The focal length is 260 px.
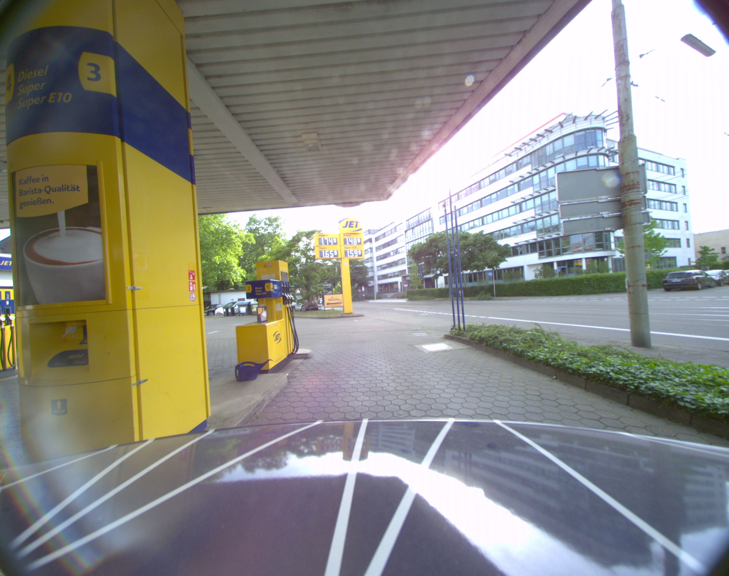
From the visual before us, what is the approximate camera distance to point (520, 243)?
37693 millimetres

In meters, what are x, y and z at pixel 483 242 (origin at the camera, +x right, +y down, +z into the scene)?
(13.92, -5.68, 30.28)

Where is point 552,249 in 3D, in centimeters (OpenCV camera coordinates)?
(2461, -537, 3372)

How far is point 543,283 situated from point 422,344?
2527 centimetres

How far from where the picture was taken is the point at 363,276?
213 feet

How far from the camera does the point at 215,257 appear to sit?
3415 cm

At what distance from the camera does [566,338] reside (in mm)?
8221

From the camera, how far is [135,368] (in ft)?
6.56

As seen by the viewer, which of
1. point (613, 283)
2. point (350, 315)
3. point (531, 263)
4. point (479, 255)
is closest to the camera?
point (350, 315)

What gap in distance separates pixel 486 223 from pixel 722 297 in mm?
30132

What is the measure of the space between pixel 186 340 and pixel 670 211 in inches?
2677

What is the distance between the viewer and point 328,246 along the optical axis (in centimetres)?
2040

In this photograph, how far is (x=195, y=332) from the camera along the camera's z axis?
2.69 metres

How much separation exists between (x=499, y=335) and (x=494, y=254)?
26.7 m

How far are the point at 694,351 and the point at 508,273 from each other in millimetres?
33479

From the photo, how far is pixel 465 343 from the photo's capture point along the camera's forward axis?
7.37m

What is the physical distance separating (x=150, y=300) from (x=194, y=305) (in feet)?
1.70

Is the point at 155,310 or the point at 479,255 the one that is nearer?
the point at 155,310

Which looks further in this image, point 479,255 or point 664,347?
point 479,255

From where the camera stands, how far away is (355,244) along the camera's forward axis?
2117 centimetres

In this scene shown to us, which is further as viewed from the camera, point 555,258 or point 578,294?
point 555,258

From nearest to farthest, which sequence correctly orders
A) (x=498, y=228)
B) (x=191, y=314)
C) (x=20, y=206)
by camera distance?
(x=20, y=206) < (x=191, y=314) < (x=498, y=228)

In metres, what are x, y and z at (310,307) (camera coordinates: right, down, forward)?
(-6.03, 1.84, 27.98)
